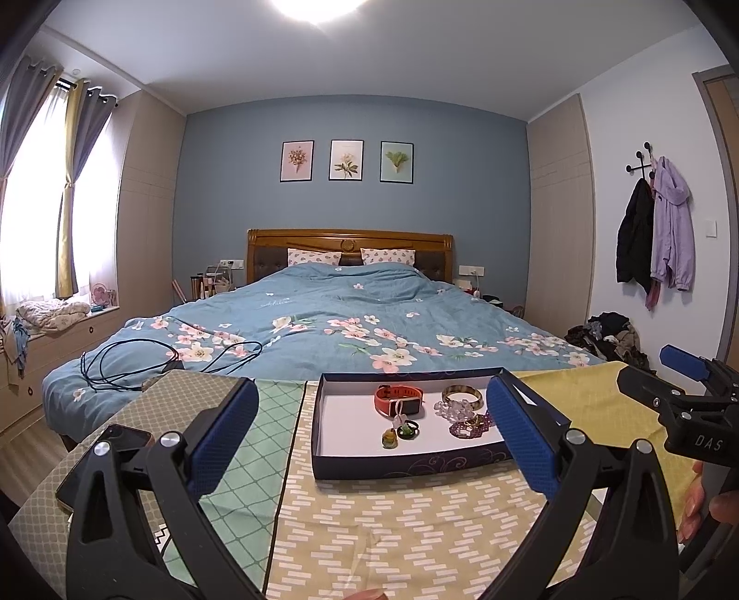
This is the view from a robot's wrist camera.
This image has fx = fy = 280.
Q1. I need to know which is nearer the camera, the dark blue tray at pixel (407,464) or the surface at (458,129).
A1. dark blue tray at pixel (407,464)

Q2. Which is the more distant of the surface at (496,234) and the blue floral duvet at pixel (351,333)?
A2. surface at (496,234)

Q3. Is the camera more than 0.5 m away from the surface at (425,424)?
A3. no

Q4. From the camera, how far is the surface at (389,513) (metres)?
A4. 0.192

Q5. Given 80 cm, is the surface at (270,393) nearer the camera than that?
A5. yes

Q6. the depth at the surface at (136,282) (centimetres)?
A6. 187.1

